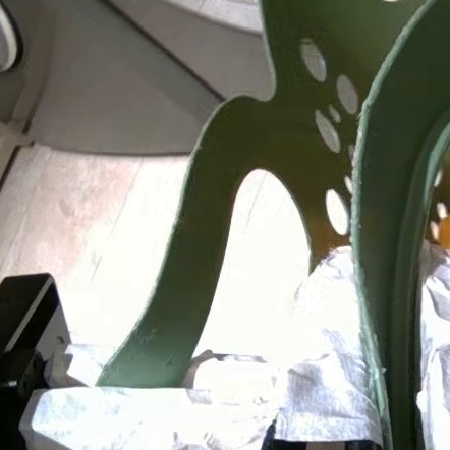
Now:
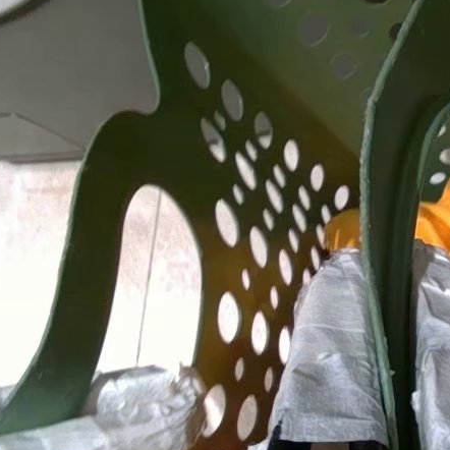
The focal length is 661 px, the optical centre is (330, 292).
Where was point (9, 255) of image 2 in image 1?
[285, 238]
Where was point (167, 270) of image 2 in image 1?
hidden
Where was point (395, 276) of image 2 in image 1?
on the gripper
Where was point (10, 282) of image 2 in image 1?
[281, 262]
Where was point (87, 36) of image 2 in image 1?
out of view
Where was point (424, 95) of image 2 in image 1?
on the gripper
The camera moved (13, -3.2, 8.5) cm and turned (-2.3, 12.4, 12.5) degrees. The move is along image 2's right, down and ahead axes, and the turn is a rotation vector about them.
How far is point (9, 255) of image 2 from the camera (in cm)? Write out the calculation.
Match in image 1: (285, 238)
Lens distortion: small
Without the rotation = (285, 238) rotated by (2.3, -12.4, -12.5) degrees = (123, 236)
Disparity in x = 123 - 9 = 114 px
Pixels from centre = 123 - 330 = -207 px
Depth = (focal length * move right - pixels from centre * move ahead) / disparity = (661 * 13 - (-207) * 8.5) / 114 = (8593 - (-1759.5)) / 114 = 10352.5 / 114 = 90.8 cm
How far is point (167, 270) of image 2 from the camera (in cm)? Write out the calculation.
Match in image 1: hidden, so can't triangulate
Depth ≈ 78.0 cm
